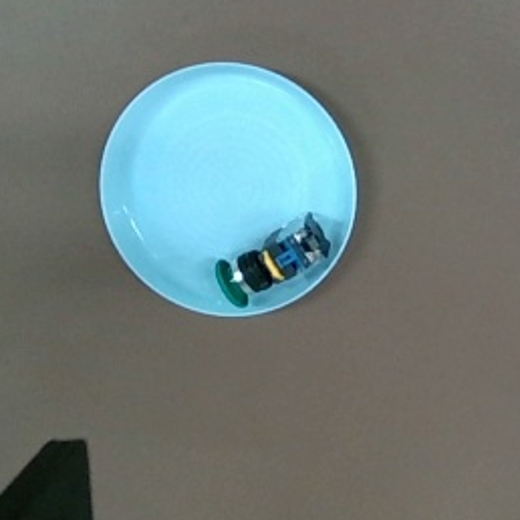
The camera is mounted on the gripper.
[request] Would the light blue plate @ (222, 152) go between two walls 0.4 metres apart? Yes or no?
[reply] Yes.
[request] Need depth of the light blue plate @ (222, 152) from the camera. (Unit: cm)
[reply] 57.0 centimetres.
